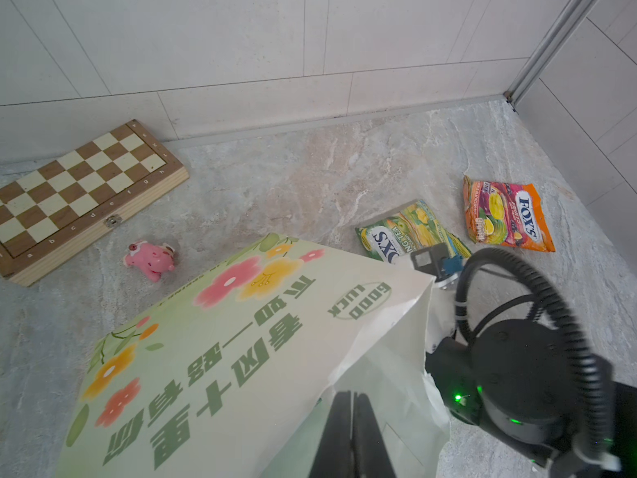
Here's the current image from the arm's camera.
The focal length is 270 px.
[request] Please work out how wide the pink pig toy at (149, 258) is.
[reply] 4.1 centimeters wide.
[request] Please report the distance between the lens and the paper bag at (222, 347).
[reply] It's 15.4 centimeters away.
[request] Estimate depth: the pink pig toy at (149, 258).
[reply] Roughly 35.7 centimeters from the viewpoint.
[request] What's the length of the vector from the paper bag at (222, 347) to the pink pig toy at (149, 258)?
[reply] Just about 27.8 centimeters.
